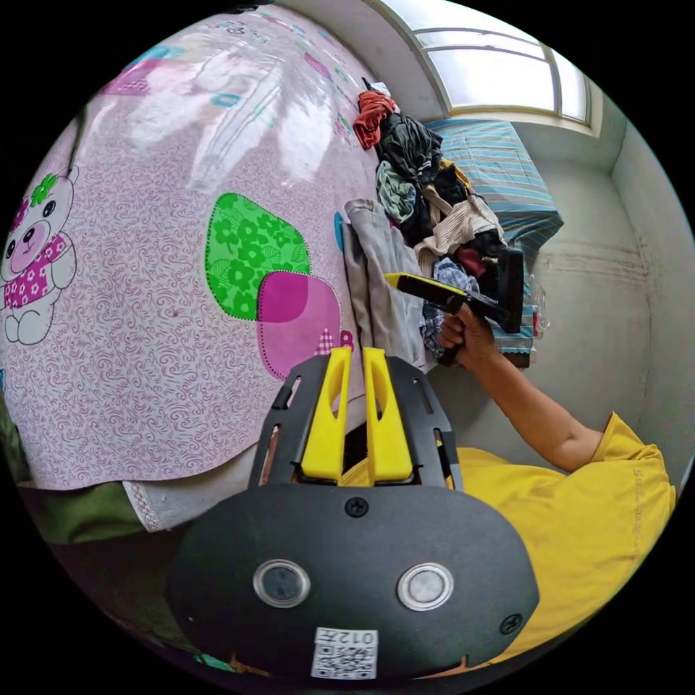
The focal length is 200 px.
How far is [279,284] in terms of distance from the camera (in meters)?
0.20

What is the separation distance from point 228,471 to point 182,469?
51mm

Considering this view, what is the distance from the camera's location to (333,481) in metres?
0.06

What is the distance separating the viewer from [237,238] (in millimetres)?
150

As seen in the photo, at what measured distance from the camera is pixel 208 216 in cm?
12.1

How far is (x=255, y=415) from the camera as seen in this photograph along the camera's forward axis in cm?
17.6

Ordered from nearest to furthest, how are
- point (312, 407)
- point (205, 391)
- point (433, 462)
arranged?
point (433, 462) → point (312, 407) → point (205, 391)

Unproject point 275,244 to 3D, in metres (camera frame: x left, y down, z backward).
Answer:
(0.079, -0.116, -0.192)

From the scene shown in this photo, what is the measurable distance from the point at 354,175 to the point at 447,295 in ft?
1.08

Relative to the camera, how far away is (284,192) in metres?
0.20

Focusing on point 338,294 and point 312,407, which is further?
point 338,294

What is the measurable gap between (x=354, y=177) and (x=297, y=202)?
22.3 centimetres

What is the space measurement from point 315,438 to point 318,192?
1.053ft

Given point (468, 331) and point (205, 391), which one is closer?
point (205, 391)

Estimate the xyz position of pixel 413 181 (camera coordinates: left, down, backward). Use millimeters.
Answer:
(-204, -548, -497)

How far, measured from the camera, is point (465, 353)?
0.30 meters

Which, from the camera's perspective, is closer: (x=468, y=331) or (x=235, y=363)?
(x=235, y=363)

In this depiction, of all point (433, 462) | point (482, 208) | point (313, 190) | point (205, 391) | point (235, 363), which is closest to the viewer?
point (433, 462)

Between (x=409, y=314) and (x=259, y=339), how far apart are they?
15.04 inches

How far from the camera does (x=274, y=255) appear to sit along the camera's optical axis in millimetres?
193

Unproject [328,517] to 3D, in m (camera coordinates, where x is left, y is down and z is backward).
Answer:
(0.006, 0.044, -0.044)

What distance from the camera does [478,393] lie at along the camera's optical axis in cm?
140.8

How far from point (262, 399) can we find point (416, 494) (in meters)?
0.17
